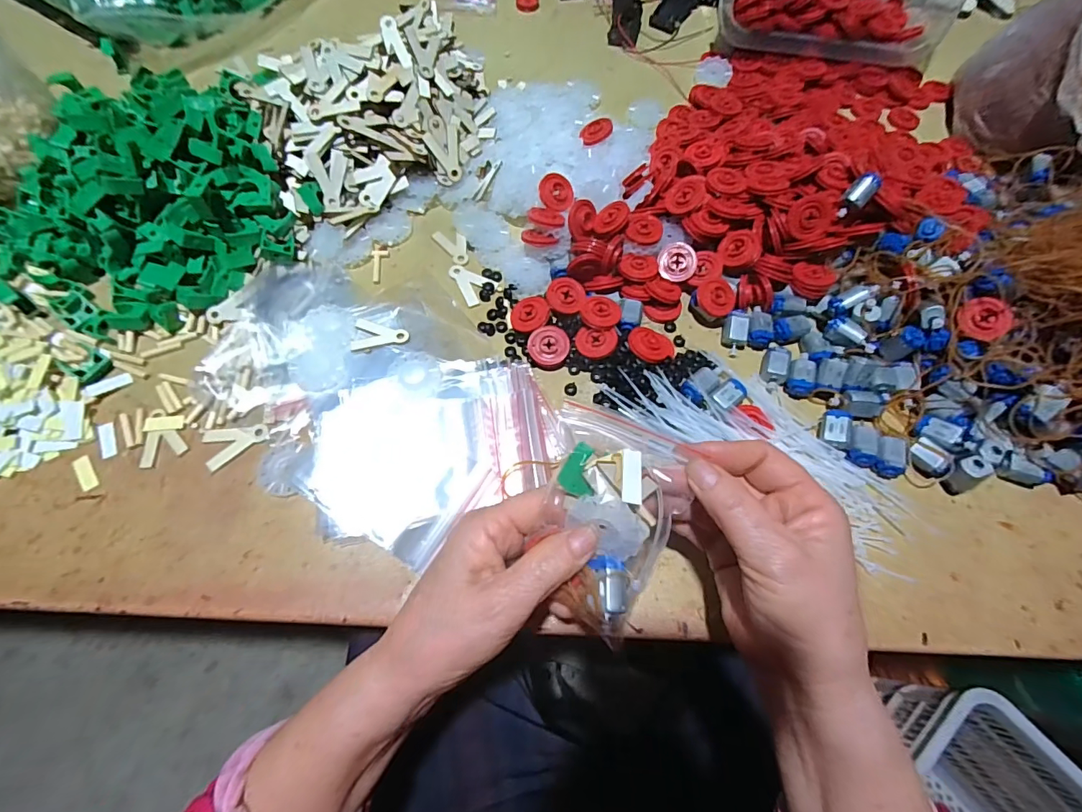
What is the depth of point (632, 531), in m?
0.218
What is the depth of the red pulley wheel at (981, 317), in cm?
34.2
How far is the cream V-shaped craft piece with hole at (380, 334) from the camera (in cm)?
37.9
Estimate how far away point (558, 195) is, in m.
0.410
